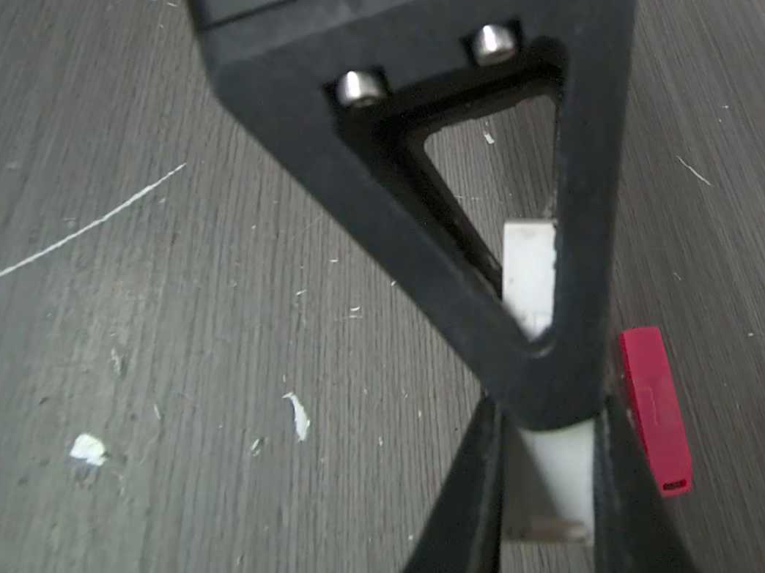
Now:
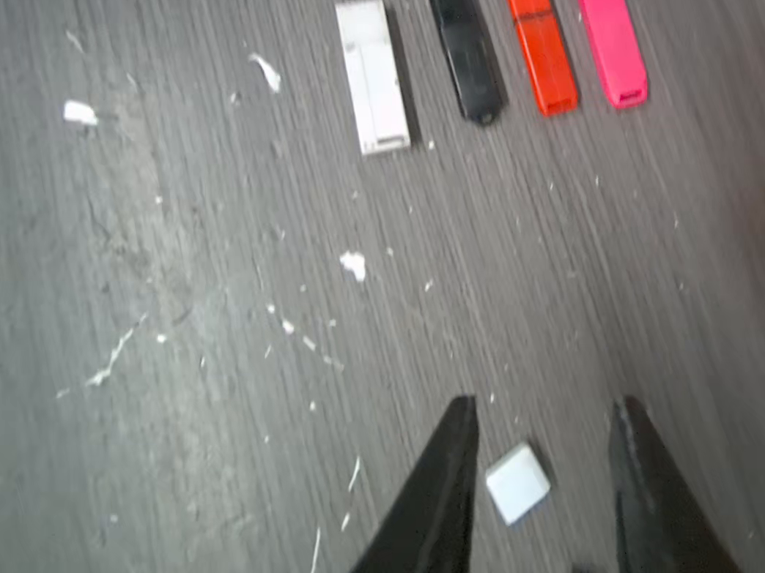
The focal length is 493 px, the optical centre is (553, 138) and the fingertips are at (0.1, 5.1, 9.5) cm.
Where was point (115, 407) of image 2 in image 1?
out of view
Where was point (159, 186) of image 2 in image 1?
[140, 558]
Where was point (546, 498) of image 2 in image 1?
out of view
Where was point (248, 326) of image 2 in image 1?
out of view
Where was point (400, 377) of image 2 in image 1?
out of view
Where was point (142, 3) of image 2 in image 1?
[197, 323]
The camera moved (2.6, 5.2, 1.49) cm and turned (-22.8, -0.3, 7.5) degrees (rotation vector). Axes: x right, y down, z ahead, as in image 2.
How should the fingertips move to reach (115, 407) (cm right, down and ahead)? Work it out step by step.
Same point in image 1: out of view, so can't triangulate
Depth by eye: about 15.8 cm
Right of the camera: about -14.1 cm
Down from the camera: about 8.1 cm
Offset = (right, down, depth) - fingertips = (-14.1, 8.1, 15.8) - (0.1, 5.1, 9.5) = (-14.2, 3.0, 6.3) cm
Would closing now pinch that exact spot? no
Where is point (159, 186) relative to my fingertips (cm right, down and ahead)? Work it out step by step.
Same point in image 1: (140, 558)
Lens distortion: small, but non-square pixels can throw off triangulation
Depth by eye: about 17.3 cm
Right of the camera: about -13.8 cm
Down from the camera: about 1.5 cm
Offset = (right, down, depth) - fingertips = (-13.8, 1.5, 17.3) - (0.1, 5.1, 9.5) = (-13.9, -3.6, 7.8) cm
Would closing now pinch that exact spot? no
